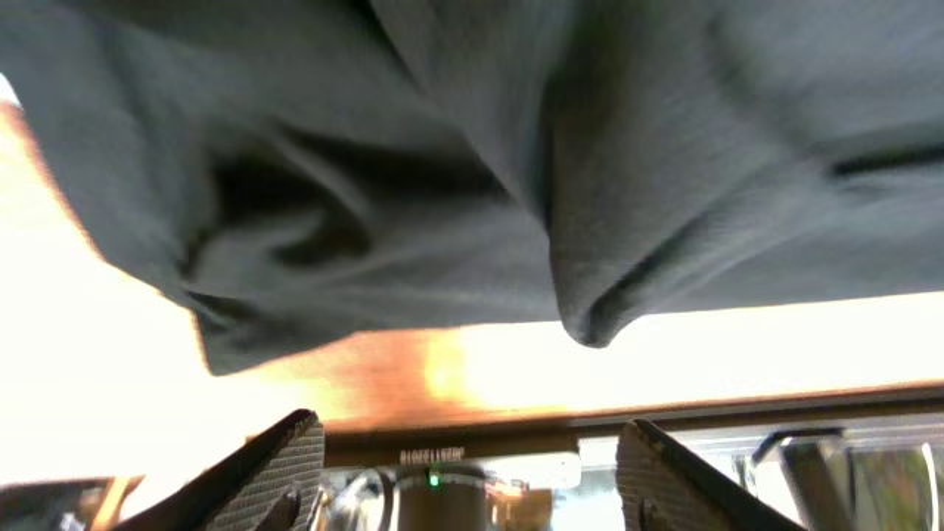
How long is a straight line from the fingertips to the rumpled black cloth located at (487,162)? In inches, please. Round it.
4 inches

